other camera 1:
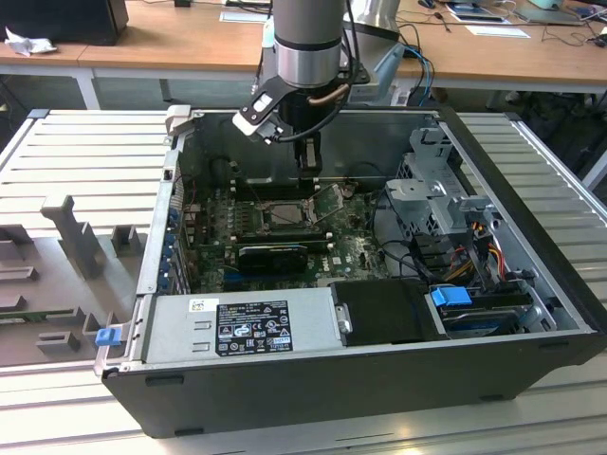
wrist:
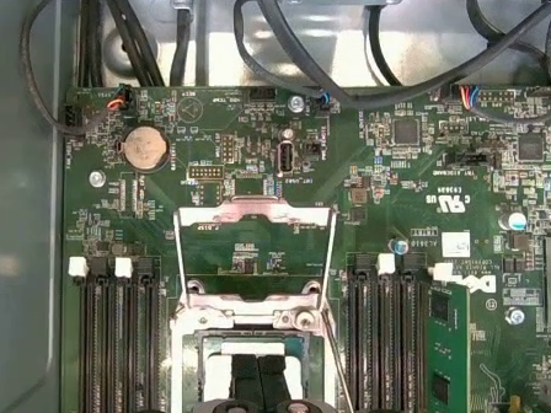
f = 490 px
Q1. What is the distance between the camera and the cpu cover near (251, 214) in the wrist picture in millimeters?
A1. 224 millimetres.

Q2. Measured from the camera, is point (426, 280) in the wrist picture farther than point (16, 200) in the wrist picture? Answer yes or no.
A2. Yes.

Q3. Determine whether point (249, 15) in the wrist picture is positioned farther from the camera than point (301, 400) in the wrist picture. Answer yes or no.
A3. Yes.

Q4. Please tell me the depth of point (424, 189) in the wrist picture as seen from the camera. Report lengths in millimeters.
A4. 235 millimetres.

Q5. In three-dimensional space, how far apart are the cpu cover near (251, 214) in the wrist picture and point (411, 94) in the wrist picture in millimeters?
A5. 91 millimetres.

